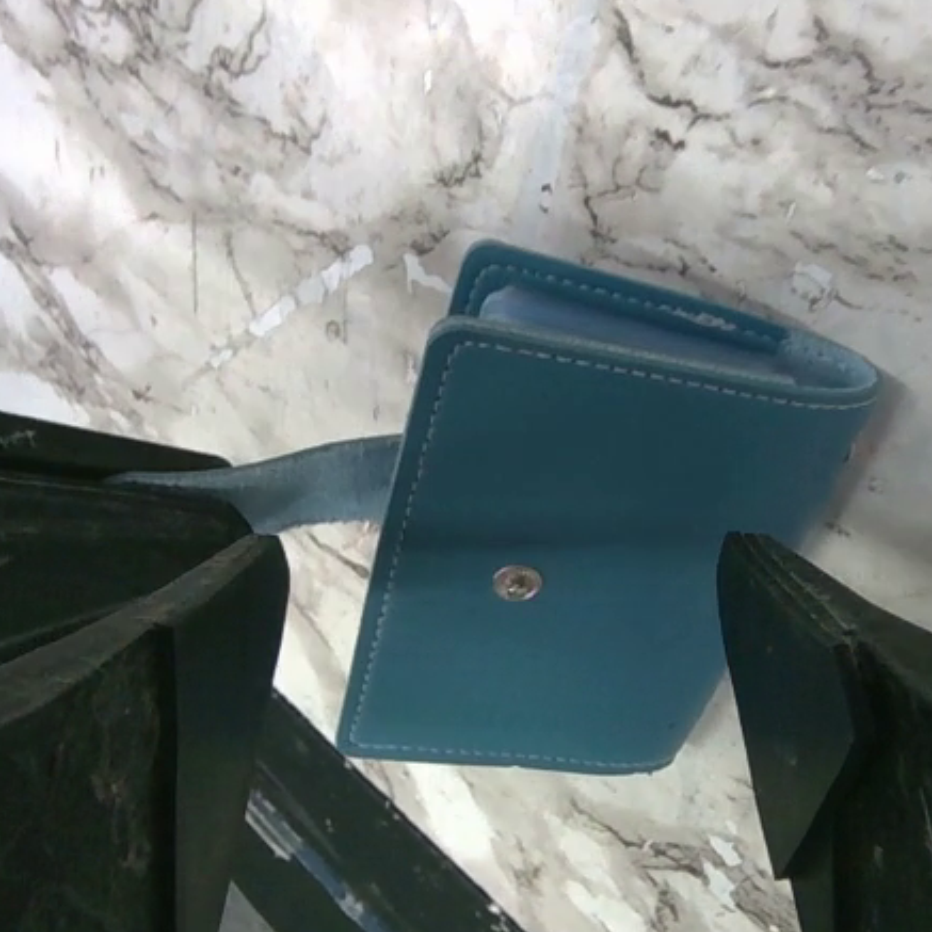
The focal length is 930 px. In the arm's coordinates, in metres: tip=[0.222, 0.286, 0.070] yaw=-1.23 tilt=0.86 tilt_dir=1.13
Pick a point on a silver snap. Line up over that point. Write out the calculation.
Silver snap: pixel (517, 581)
Where the gripper would land: (556, 524)
Error right in the image: about -0.008 m
Error up in the image: about -0.013 m
Image right, in the arm's axes = (cos(yaw), sin(yaw)) = (cos(-1.23), sin(-1.23)) = (0.334, -0.942)
Image up, in the arm's axes = (-sin(yaw), cos(yaw)) = (0.942, 0.334)
Move = error right * image right + error up * image up = -0.008 * (0.334, -0.942) + (-0.013) * (0.942, 0.334) = (-0.015, 0.003) m
Goal = tip + move = (0.222, 0.286) + (-0.015, 0.003) = (0.207, 0.289) m
Distance to move = sqrt((-0.015)^2 + 0.003^2) = 0.015 m
Already lined up (within 0.02 m)? 0.015 < 0.02, so yes
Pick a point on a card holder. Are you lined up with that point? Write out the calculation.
Card holder: pixel (636, 421)
Where the gripper would land: (556, 524)
Error right in the image: about 0.014 m
Error up in the image: about 0.021 m
Image right, in the arm's axes = (cos(yaw), sin(yaw)) = (cos(-1.23), sin(-1.23)) = (0.334, -0.942)
Image up, in the arm's axes = (-sin(yaw), cos(yaw)) = (0.942, 0.334)
Move = error right * image right + error up * image up = 0.014 * (0.334, -0.942) + 0.021 * (0.942, 0.334) = (0.024, -0.006) m
Goal = tip + move = (0.222, 0.286) + (0.024, -0.006) = (0.246, 0.280) m
Distance to move = sqrt(0.024^2 + (-0.006)^2) = 0.025 m
Lined up (within 0.02 m)? 0.025 >= 0.02, so no
